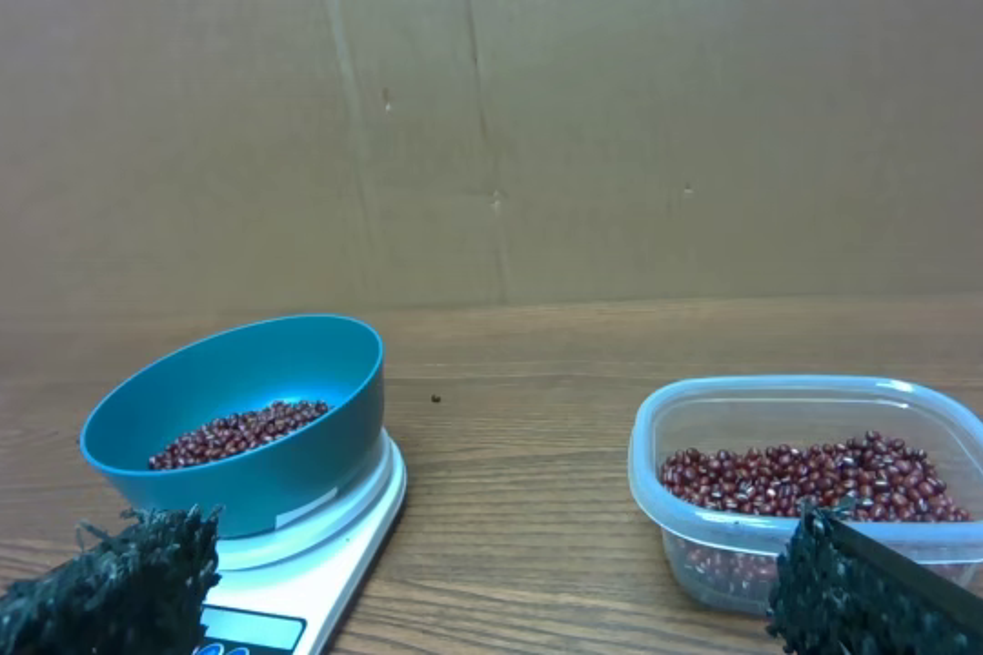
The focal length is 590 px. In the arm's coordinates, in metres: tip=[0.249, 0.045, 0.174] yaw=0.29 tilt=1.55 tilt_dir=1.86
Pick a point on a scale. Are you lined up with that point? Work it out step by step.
Scale: at (293, 570)
Spot straight below the gripper: below the image
Offset right in the image ≈ -0.132 m
Offset up in the image ≈ 0.151 m
Image right, in the arm's axes = (cos(yaw), sin(yaw)) = (cos(0.29), sin(0.29)) = (0.958, 0.286)
Image up, in the arm's axes = (-sin(yaw), cos(yaw)) = (-0.286, 0.958)
Move = offset right × image right + offset up × image up = -0.132 × (0.958, 0.286) + 0.151 × (-0.286, 0.958) = (-0.170, 0.107) m
Target = tip + move = (0.249, 0.045) + (-0.170, 0.107) = (0.079, 0.152) m
Length of the move = √((-0.170)² + 0.107²) = 0.201 m
Lined up (within 0.02 m)? 0.201 ≥ 0.02, so no
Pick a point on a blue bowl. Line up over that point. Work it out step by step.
Blue bowl: at (297, 357)
Spot straight below the gripper: below the image
Offset right in the image ≈ -0.163 m
Offset up in the image ≈ 0.296 m
Image right, in the arm's axes = (cos(yaw), sin(yaw)) = (cos(0.29), sin(0.29)) = (0.958, 0.286)
Image up, in the arm's axes = (-sin(yaw), cos(yaw)) = (-0.286, 0.958)
Move = offset right × image right + offset up × image up = -0.163 × (0.958, 0.286) + 0.296 × (-0.286, 0.958) = (-0.241, 0.237) m
Target = tip + move = (0.249, 0.045) + (-0.241, 0.237) = (0.008, 0.282) m
Length of the move = √((-0.241)² + 0.237²) = 0.338 m
Lined up before moving (within 0.02 m)? 0.338 ≥ 0.02, so no
